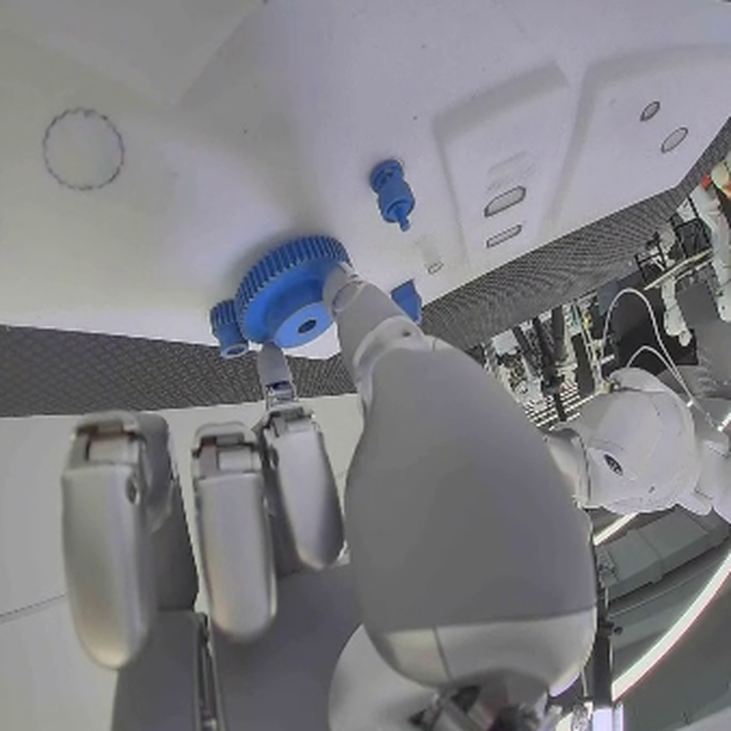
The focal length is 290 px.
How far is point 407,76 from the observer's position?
0.073 metres

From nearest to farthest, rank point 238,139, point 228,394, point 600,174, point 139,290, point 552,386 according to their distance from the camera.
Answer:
point 238,139 → point 139,290 → point 600,174 → point 228,394 → point 552,386

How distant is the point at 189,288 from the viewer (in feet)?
0.411

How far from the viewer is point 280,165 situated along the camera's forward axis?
0.291 ft

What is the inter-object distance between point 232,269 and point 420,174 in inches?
3.60

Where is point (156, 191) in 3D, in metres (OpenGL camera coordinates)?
(-0.066, 0.046, -0.074)

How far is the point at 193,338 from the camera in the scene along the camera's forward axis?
16.7cm

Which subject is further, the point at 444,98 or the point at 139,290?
the point at 139,290

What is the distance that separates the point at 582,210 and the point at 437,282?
12.4 cm

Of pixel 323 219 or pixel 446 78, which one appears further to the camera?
pixel 323 219

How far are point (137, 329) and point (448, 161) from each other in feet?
0.553

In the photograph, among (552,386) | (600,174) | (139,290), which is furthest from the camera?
(552,386)

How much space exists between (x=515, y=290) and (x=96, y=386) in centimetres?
43.9

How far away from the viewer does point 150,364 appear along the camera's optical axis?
0.176 m

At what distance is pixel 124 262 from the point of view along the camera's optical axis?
0.296 ft

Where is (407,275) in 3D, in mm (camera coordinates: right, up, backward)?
(30, 51, -201)

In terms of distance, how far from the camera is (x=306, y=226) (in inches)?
4.81

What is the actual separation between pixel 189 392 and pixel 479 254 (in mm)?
276

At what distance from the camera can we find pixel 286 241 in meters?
0.126

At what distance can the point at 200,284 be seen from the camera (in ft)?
0.411

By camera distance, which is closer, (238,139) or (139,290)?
(238,139)

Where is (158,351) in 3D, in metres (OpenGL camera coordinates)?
(-0.137, 0.009, -0.166)

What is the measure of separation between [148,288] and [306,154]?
3.41 inches
